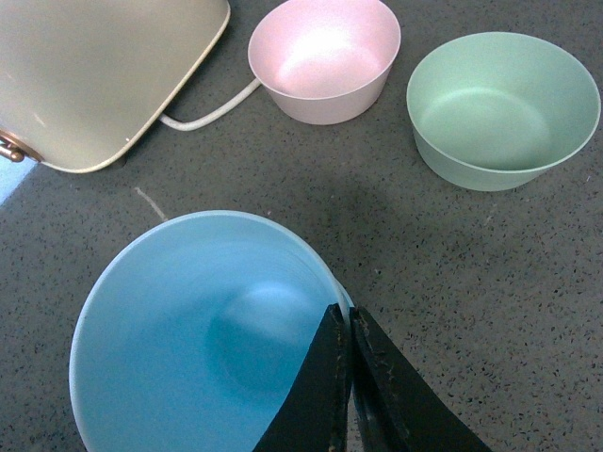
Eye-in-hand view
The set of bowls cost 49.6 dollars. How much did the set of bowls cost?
49.6 dollars
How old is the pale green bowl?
The photo can't show its age.
Estimate the distance from the camera to pixel (142, 426).
117mm or so.
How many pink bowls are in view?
There is one pink bowl.
I need to know: is the green bowl at (504, 107) nearer the camera than pixel (52, 46) is? Yes or no?
no
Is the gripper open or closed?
The gripper looks closed, with its dark fingers together at the rim of a bowl.
